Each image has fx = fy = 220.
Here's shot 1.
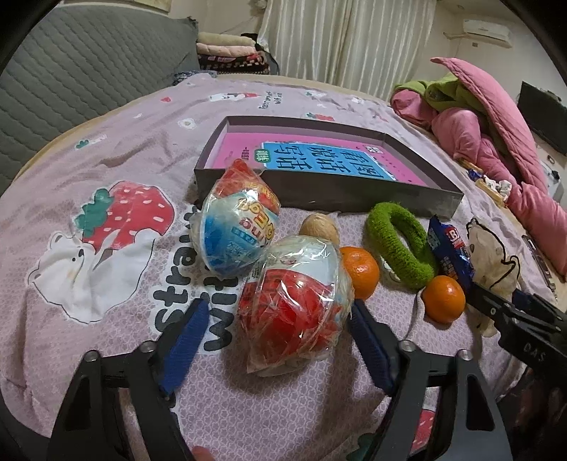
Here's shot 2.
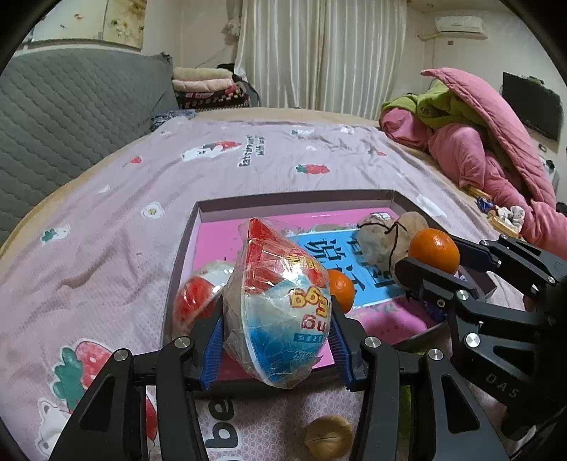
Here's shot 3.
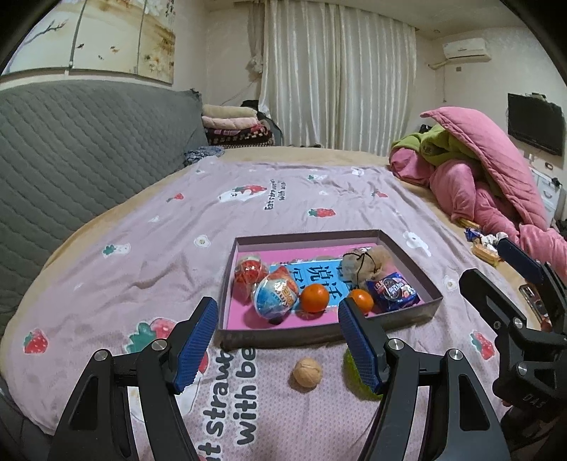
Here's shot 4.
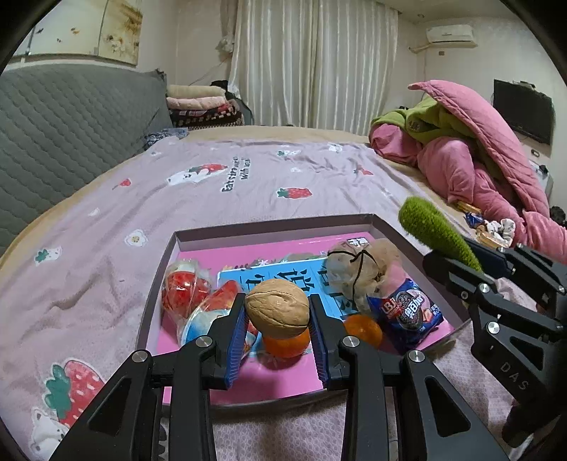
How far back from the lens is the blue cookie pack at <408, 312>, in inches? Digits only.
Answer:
6.3
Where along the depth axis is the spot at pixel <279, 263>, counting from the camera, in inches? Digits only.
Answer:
10.4
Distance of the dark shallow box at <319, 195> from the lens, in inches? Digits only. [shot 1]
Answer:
7.1
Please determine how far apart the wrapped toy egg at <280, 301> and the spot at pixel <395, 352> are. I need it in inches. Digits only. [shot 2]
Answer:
2.0
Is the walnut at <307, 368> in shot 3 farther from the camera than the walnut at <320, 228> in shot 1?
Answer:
yes
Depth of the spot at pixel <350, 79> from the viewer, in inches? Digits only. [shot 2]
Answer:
81.3
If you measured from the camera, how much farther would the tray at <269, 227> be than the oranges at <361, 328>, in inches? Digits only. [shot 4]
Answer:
5.9
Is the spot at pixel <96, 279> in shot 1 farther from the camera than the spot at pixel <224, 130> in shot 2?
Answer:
no
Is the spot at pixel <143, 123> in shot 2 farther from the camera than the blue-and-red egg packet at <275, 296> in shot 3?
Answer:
yes
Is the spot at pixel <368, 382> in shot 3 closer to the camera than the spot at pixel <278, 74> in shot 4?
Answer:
yes
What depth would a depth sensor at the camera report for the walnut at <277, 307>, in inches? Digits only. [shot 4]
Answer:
3.8
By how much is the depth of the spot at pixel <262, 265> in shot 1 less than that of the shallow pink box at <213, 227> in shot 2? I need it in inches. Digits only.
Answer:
6.8
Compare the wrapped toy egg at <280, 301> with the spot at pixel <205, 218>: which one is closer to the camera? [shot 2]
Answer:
wrapped toy egg at <280, 301>
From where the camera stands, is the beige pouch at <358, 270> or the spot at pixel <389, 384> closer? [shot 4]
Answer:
spot at pixel <389, 384>
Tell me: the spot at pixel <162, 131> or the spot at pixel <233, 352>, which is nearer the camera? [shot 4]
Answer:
spot at pixel <233, 352>
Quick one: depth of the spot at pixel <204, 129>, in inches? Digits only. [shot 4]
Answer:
54.3
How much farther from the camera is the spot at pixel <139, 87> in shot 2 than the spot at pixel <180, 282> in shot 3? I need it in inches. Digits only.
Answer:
17.7
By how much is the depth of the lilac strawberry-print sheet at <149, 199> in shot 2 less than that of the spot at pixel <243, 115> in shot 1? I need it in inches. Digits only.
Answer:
3.9
